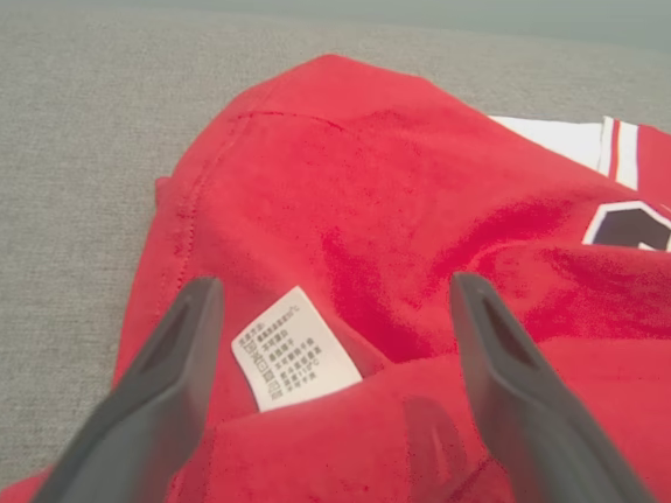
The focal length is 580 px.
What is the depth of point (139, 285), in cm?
17.1
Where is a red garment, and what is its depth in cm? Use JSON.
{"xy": [354, 188], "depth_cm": 18.9}
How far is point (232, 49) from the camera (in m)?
0.33
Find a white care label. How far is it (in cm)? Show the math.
Location: (296, 367)
Edge pixels: (250, 384), (330, 332)
Apparent span = √((330 − 250)² + (384 − 332)²) = 95 px
Real span ≈ 2.4 cm
Depth = focal length × real span / apparent span = 580 × 2.4 / 95 = 14.7 cm
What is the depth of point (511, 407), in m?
0.07
